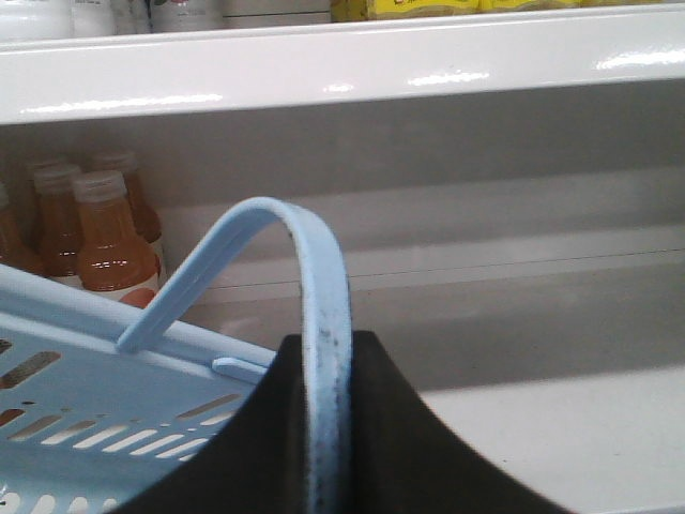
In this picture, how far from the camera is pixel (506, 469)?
375 millimeters
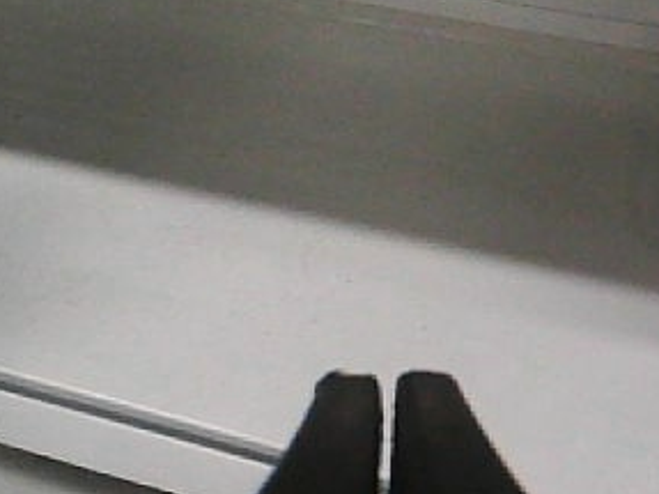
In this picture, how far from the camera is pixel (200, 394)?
508 millimeters
